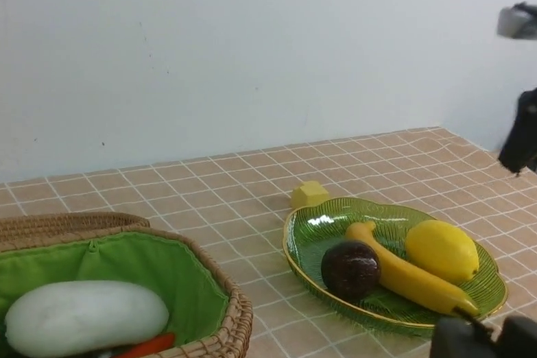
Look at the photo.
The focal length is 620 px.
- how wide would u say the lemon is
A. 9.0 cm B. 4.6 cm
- A
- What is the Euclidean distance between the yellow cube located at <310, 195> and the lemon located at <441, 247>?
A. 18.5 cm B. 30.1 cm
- A
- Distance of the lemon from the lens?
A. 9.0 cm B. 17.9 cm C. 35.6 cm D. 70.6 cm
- D
